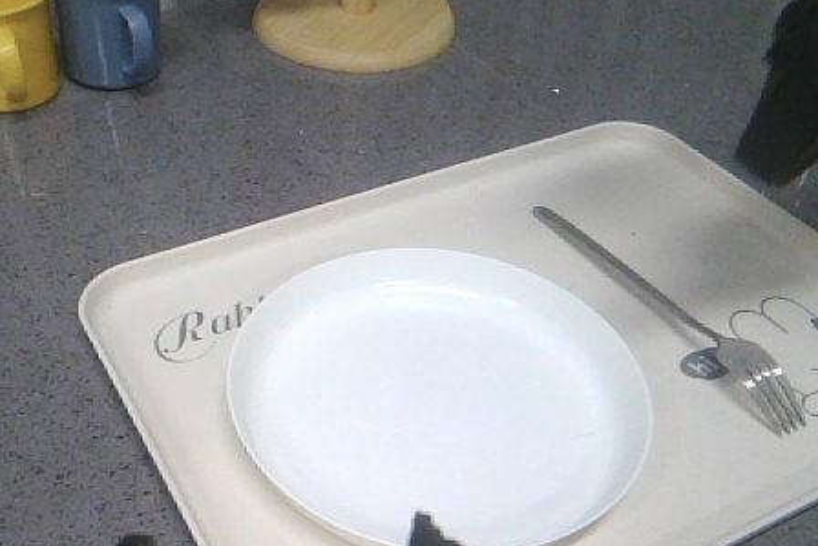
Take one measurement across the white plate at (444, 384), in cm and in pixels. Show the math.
Physical span ≈ 18.3 cm
Edges: (228, 393), (649, 410)
Span in pixels = √((649 − 228)² + (410 − 393)²) = 421 px
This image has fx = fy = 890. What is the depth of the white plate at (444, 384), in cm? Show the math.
Distance from the camera = focal length × physical span / span in pixels = 890 × 18.3 / 421 = 38.7 cm
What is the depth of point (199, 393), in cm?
41.0
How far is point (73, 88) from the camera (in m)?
0.60
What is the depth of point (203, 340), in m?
0.43
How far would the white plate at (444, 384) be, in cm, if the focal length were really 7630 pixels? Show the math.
Distance from the camera = focal length × physical span / span in pixels = 7630 × 18.3 / 421 = 331.7 cm
